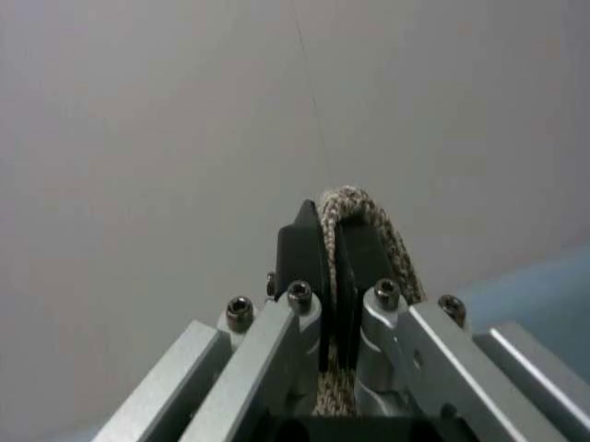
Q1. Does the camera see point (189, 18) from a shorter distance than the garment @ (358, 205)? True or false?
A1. False

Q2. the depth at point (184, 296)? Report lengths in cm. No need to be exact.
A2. 72 cm

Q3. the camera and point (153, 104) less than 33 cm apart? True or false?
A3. False

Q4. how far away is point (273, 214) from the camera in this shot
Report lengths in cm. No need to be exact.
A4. 71 cm

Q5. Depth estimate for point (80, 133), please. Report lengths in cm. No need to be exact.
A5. 70 cm

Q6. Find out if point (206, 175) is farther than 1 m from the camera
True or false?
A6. False

